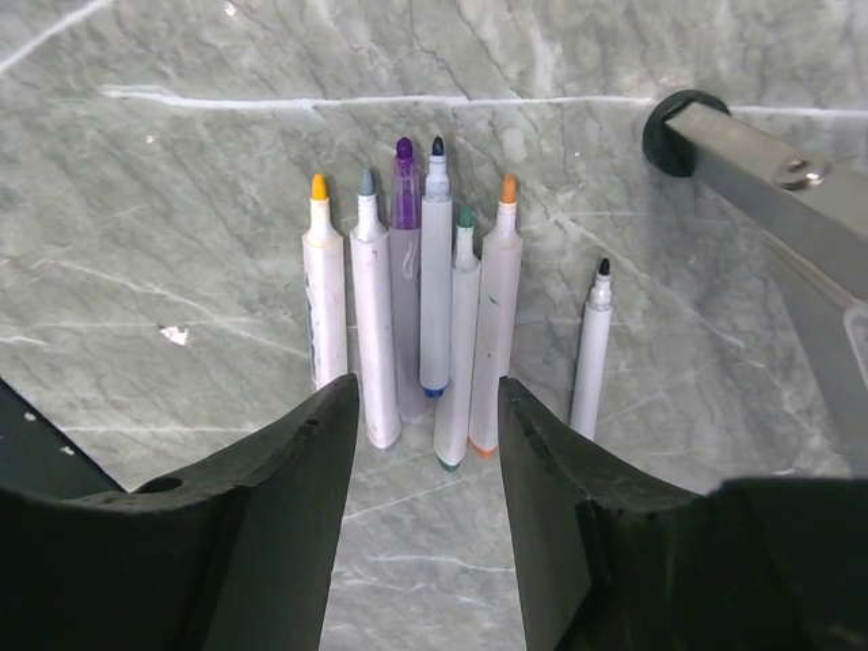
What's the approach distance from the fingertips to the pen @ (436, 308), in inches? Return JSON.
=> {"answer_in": 1.3}
